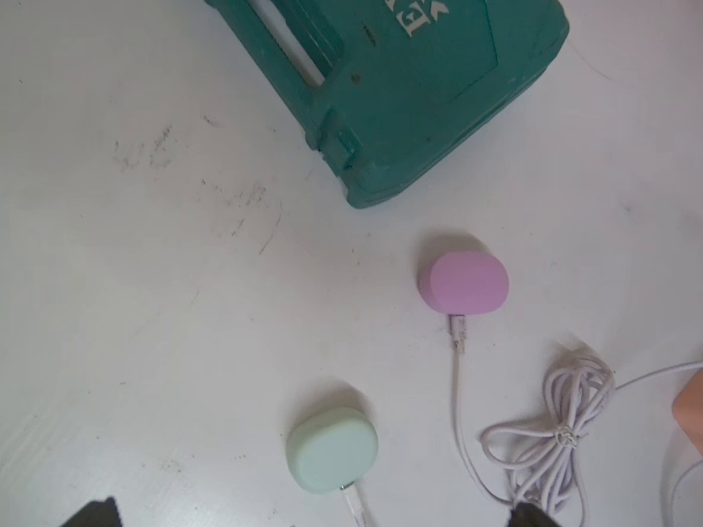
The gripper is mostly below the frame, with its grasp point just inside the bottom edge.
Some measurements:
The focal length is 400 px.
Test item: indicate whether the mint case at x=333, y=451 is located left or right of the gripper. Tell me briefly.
Confirmed: right.
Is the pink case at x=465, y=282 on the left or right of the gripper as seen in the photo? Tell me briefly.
Right, that's it.
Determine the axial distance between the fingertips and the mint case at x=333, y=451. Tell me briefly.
12.6 cm from the fingertips.
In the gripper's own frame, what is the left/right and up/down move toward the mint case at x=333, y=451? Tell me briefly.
Shift 1.4 cm right and 11.1 cm down.
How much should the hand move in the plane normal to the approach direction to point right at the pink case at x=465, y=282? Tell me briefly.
You'd move 10.5 cm right and 2.6 cm down.
